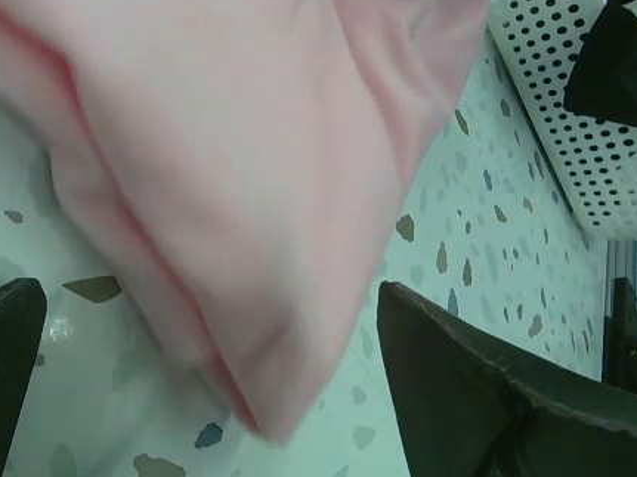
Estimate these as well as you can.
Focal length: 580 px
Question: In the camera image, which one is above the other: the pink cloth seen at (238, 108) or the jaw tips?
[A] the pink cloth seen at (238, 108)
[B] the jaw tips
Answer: A

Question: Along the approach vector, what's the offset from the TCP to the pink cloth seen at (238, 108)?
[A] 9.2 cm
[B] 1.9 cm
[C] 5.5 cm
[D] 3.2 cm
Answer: C

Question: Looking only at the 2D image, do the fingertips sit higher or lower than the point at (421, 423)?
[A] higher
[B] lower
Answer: A

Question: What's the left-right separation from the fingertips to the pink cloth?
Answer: right: 0.8 cm

